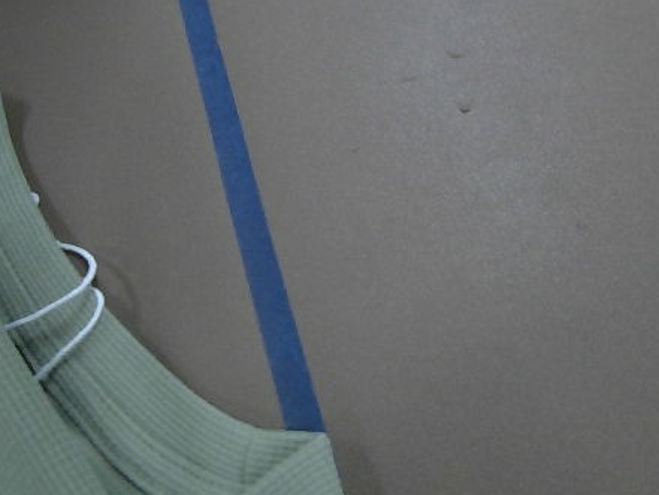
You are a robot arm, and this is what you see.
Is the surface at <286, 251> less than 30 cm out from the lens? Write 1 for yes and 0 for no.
1

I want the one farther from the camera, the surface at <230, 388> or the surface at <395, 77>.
surface at <395, 77>

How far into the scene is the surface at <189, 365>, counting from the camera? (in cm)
19.4

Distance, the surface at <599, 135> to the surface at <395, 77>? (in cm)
6.6

